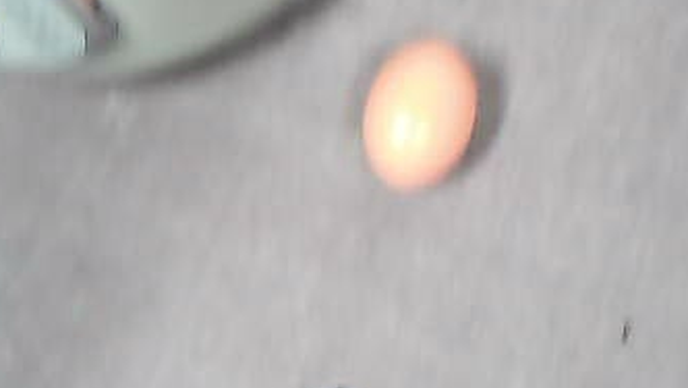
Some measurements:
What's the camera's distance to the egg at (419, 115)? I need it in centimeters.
Roughly 34.9 centimeters.
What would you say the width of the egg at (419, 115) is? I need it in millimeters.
Roughly 44 millimeters.
